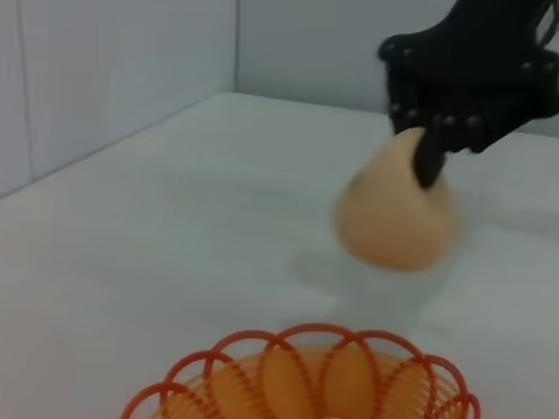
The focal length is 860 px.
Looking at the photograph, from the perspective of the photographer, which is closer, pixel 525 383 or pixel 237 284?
pixel 525 383

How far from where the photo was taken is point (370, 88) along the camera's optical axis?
0.990 meters

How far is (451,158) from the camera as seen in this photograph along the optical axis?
33.19 inches

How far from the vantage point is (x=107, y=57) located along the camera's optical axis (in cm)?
78.2

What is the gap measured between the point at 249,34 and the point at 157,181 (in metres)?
0.339

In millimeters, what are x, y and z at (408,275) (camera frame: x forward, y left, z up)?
(593, -89, -46)

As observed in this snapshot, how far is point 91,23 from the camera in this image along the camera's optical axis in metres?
0.749

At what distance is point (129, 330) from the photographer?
0.503m

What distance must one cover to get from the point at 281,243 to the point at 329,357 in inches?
8.84

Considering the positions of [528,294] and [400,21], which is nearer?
[528,294]

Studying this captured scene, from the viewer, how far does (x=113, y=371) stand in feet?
1.518

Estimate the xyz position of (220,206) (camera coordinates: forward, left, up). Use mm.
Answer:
(691, 47, 2)

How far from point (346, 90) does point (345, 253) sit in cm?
41.5

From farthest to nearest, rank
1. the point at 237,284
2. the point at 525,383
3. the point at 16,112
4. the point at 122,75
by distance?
the point at 122,75, the point at 16,112, the point at 237,284, the point at 525,383

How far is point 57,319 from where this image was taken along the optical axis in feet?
1.677

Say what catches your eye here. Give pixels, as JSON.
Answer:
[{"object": "pastry", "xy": [397, 209]}]

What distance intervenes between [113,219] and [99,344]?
0.185 metres

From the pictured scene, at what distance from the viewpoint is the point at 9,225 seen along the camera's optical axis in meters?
0.634
